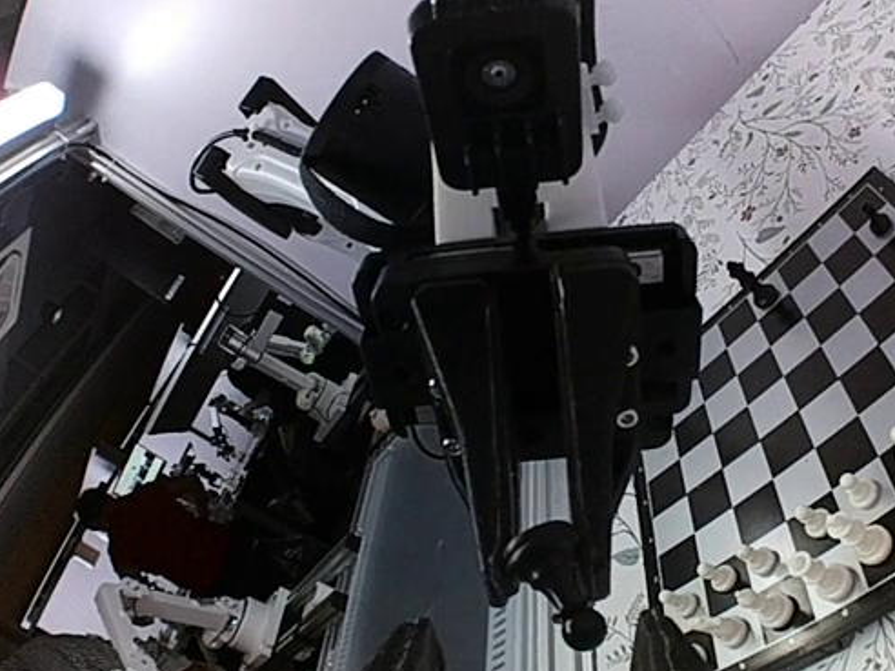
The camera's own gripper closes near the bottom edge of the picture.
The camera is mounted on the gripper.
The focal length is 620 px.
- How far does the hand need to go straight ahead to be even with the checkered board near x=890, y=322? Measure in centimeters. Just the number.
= 22.6
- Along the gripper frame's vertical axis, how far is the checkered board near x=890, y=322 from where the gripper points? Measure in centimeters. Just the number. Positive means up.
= -4.5
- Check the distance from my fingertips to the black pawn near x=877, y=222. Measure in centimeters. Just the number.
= 37.6
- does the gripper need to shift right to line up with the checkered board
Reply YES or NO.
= YES.
